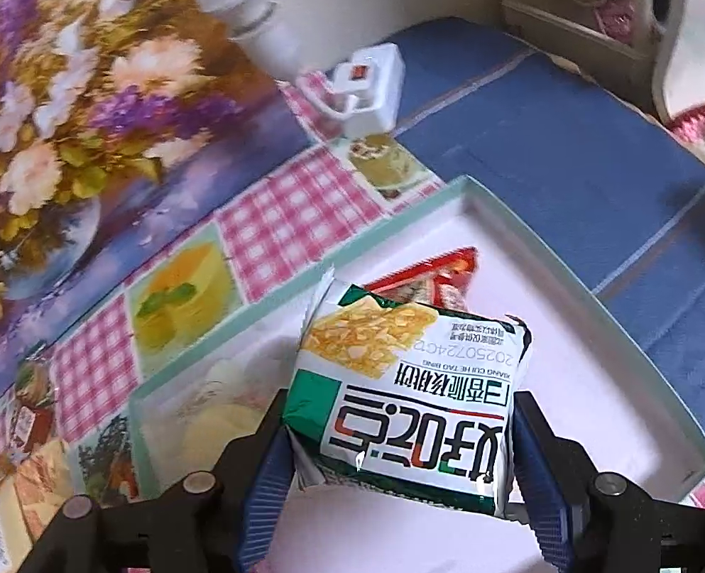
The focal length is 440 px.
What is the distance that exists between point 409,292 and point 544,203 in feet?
0.425

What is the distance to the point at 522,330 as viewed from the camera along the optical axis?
114 millimetres

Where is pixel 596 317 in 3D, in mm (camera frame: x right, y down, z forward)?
(130, 17, 208)

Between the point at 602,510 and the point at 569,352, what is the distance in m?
0.174

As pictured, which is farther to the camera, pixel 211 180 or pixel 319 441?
pixel 211 180

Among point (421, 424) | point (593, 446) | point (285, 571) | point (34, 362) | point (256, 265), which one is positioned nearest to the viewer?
point (421, 424)

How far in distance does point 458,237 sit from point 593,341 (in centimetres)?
11.6

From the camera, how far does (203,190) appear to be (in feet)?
1.287

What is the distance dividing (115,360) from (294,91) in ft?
1.132

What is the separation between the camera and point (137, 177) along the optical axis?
363mm

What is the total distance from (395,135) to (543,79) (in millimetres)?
152

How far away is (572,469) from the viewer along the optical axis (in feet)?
0.247

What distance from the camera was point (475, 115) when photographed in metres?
0.349

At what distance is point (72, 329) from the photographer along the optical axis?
1.346 ft

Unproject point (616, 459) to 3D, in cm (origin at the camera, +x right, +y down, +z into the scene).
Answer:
(13.4, 9.1, 18.1)

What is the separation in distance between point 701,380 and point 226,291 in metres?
0.341

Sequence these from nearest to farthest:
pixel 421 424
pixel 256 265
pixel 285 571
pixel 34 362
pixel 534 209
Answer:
pixel 421 424 → pixel 285 571 → pixel 534 209 → pixel 256 265 → pixel 34 362

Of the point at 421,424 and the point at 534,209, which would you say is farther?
the point at 534,209

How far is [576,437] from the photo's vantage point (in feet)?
0.645

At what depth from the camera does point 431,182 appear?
323mm

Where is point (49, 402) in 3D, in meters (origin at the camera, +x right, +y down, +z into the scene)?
(-0.319, 0.119, 0.362)

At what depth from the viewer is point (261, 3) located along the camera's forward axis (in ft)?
0.684

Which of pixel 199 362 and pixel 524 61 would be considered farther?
pixel 524 61
